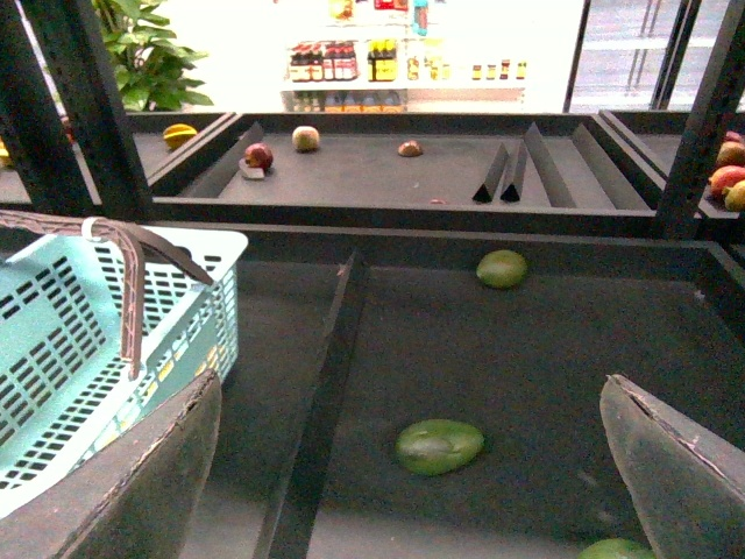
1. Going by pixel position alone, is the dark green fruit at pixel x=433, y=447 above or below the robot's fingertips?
Below
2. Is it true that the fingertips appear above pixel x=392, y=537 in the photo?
Yes
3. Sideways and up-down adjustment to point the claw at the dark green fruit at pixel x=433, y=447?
Right: 5.8 centimetres, down: 34.3 centimetres
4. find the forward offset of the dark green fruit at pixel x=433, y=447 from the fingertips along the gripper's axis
About 27.8 centimetres
